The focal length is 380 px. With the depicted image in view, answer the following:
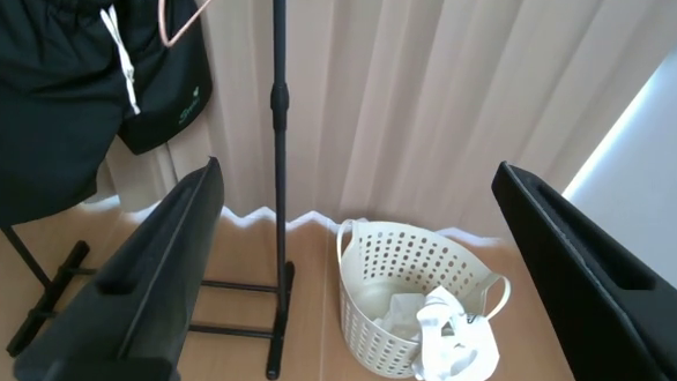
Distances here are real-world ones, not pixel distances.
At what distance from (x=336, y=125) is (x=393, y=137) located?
0.644 ft

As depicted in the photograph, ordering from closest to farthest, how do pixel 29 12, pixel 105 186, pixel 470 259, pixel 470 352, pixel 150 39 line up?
pixel 29 12 → pixel 150 39 → pixel 470 352 → pixel 470 259 → pixel 105 186

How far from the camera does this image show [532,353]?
1.272m

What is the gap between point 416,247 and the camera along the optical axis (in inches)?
48.00

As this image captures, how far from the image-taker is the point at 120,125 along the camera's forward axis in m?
0.744

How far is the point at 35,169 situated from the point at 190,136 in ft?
2.147

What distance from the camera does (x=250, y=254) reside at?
1426mm

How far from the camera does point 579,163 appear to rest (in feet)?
4.307

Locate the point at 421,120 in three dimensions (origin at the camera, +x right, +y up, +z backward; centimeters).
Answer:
(26.5, 22.5, -120.9)

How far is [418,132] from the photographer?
1.239 metres

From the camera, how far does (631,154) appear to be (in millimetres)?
1132

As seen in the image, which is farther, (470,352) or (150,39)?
(470,352)

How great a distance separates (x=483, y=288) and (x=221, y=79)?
38.11 inches

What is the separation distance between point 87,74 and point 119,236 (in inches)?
38.86

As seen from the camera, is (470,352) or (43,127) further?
(470,352)

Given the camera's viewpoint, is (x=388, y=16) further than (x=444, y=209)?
No

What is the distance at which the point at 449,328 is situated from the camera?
91.7 centimetres

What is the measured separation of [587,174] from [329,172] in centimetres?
90.9

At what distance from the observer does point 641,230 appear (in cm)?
106.6

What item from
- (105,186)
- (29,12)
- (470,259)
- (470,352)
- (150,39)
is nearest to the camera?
(29,12)

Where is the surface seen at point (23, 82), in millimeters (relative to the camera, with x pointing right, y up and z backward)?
(-472, 162, -541)

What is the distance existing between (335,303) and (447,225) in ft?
1.936

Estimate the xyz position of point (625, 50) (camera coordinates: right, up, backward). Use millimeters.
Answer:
(791, 387, -1030)
